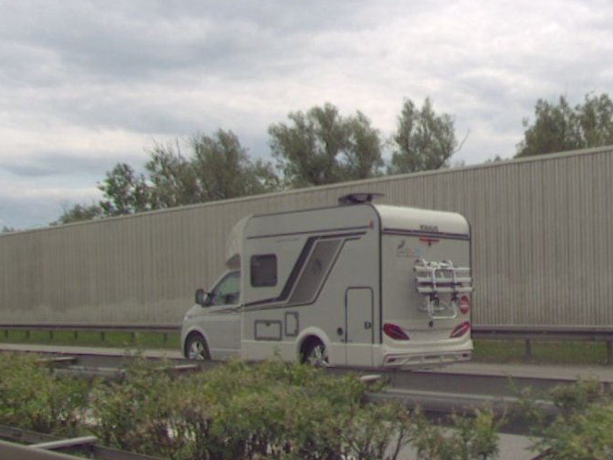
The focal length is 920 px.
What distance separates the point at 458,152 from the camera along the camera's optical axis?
202ft

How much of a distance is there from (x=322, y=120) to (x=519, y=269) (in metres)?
62.1

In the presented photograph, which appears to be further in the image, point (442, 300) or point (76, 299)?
point (76, 299)

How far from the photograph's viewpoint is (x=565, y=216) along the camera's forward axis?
12591 mm

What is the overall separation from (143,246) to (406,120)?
35049mm

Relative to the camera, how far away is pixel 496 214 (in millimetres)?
11672

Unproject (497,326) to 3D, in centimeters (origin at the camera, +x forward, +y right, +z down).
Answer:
(1157, 247, 120)

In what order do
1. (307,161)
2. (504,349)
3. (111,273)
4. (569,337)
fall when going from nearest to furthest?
1. (504,349)
2. (569,337)
3. (111,273)
4. (307,161)

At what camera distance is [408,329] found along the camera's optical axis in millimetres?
12758

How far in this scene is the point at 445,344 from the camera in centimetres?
1223

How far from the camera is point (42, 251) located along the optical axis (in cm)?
3972

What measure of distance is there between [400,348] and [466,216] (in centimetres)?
212

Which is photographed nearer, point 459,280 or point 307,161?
point 459,280

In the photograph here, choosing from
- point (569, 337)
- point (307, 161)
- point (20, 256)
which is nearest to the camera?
point (569, 337)

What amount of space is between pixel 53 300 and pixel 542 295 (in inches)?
1182

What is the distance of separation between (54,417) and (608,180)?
1299 cm

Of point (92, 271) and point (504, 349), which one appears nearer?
point (504, 349)

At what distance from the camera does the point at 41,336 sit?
38.2m

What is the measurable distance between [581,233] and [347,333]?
374 cm

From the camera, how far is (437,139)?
61366 millimetres

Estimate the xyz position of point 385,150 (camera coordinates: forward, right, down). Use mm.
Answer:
(65916, 5829, -5450)

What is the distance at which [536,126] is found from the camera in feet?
179

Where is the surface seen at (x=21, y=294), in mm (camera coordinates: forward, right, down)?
(41397, -11928, 2749)
